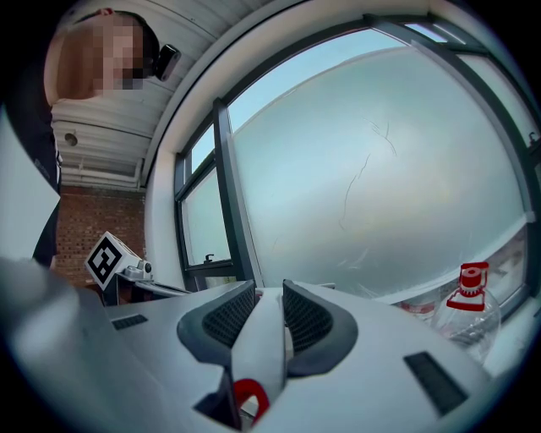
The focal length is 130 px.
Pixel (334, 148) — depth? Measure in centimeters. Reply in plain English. Pixel (334, 148) appears at a camera distance of 49.7 cm.
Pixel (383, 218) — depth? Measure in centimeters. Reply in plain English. Pixel (383, 218) appears at a camera distance of 39.2 cm.
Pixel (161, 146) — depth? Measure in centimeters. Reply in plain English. Pixel (161, 146) appears at a camera distance of 126.0 cm.
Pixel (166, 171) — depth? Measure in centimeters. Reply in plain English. Pixel (166, 171) appears at a camera distance of 131.6 cm.
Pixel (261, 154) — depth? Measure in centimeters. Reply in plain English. Pixel (261, 154) appears at a camera distance of 72.4 cm.
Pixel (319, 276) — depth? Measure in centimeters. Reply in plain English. Pixel (319, 276) appears at a camera distance of 52.0 cm.
